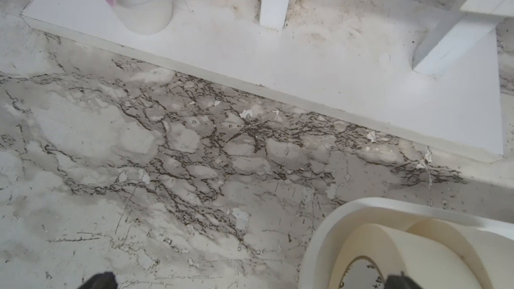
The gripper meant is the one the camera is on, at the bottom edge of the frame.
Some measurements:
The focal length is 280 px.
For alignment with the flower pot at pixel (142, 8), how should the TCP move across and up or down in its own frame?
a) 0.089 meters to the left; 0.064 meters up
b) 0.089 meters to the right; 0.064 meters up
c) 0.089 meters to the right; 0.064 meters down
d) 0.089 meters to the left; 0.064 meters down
a
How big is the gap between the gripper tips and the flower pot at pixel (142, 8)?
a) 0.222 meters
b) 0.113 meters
a
